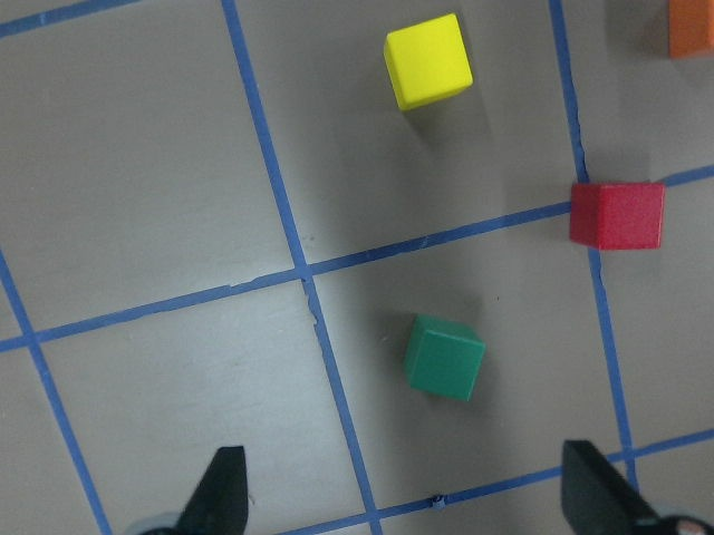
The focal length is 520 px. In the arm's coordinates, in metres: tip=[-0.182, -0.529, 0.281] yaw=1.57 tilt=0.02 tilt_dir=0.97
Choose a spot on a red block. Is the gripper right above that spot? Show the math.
Red block: pixel (614, 216)
Spot straight below the gripper: (371, 296)
Error right in the picture ≈ 0.179 m
Error up in the picture ≈ 0.063 m
Picture right, in the arm's axes = (cos(yaw), sin(yaw)) = (cos(1.57), sin(1.57)) = (0.001, 1.000)
Picture up, in the arm's axes = (-sin(yaw), cos(yaw)) = (-1.000, 0.001)
Move = error right * picture right + error up * picture up = 0.179 * (0.001, 1.000) + 0.063 * (-1.000, 0.001) = (-0.063, 0.179) m
New position = tip + move = (-0.182, -0.529) + (-0.063, 0.179) = (-0.245, -0.350) m
Distance to move = sqrt((-0.063)^2 + 0.179^2) = 0.190 m
Lined up (within 0.02 m)? 0.190 >= 0.02, so no
